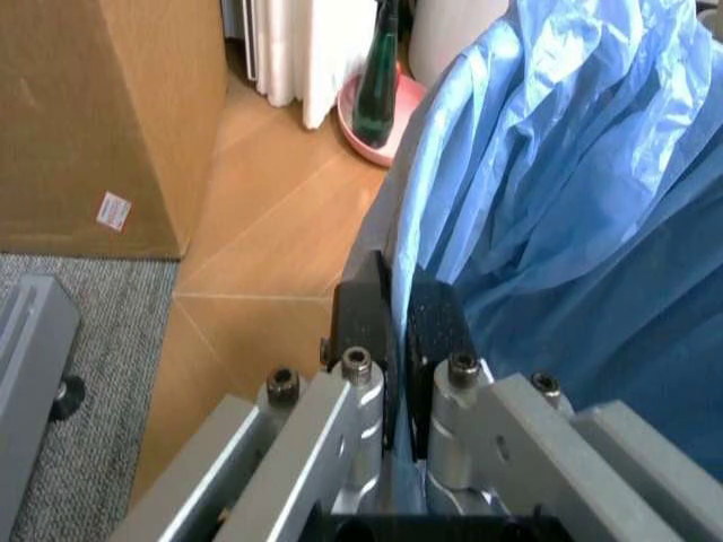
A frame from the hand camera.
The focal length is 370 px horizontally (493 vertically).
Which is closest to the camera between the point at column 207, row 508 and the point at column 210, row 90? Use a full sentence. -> Of the two, the point at column 207, row 508 and the point at column 210, row 90, the one nearest the camera is the point at column 207, row 508.
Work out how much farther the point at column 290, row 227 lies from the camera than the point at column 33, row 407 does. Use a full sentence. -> The point at column 290, row 227 sits deeper in the scene than the point at column 33, row 407, by 22.6 centimeters.
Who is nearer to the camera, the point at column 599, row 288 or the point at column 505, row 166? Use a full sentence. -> In the comparison between the point at column 599, row 288 and the point at column 505, row 166, the closer to the camera is the point at column 505, row 166.
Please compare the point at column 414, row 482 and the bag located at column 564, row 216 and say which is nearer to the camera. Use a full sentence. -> In this photo, of the point at column 414, row 482 and the bag located at column 564, row 216, the one closer to the camera is the point at column 414, row 482.
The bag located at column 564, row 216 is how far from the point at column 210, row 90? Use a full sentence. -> The Euclidean distance from the point at column 210, row 90 to the bag located at column 564, row 216 measures 56.6 centimeters.
